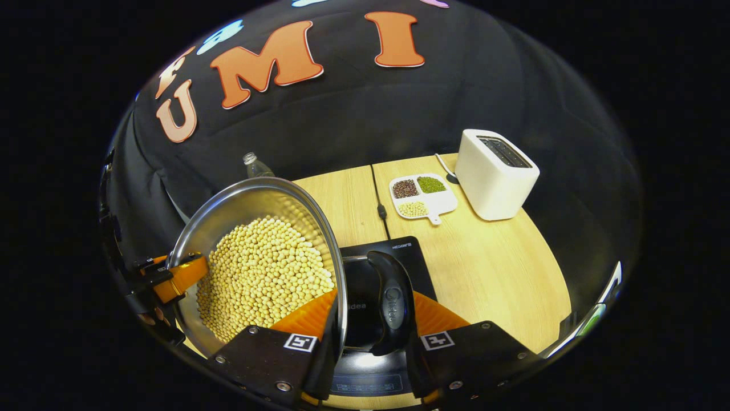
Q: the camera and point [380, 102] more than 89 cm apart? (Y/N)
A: N
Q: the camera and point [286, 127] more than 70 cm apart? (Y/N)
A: N
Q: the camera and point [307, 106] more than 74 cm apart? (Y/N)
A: N
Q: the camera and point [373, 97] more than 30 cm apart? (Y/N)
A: Y
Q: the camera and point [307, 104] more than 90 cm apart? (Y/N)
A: N
